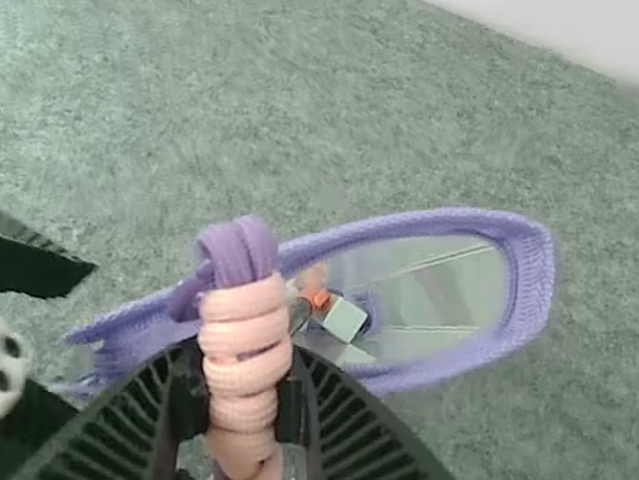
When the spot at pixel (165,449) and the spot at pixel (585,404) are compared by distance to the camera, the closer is the spot at pixel (165,449).
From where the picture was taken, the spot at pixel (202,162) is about 40.0cm away.
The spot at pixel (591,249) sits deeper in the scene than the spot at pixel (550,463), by 6.9cm.
